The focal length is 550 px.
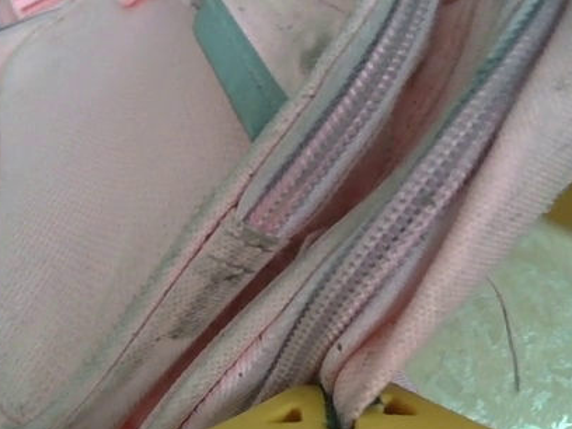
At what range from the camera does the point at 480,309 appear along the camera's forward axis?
0.300 m

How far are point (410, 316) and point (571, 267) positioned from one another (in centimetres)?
28.6

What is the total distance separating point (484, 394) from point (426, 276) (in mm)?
227

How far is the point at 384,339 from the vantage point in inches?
3.22

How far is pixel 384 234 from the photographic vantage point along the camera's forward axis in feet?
0.259

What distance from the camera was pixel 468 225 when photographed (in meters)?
0.078

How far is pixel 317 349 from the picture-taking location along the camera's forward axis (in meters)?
0.087

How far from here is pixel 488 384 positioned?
10.94 inches

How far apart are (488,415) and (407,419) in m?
0.224

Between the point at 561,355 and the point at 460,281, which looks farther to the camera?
the point at 561,355

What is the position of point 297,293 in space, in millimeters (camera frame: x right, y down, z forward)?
(2, 12, 86)

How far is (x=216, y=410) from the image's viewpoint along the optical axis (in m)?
0.095

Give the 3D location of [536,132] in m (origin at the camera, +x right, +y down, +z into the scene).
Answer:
(0.036, -0.012, 0.076)

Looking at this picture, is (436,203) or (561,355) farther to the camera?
(561,355)

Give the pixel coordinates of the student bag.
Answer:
(156, 199)

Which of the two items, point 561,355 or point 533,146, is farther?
point 561,355

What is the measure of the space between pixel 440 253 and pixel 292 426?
0.033 metres

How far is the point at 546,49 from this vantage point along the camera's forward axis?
79 mm
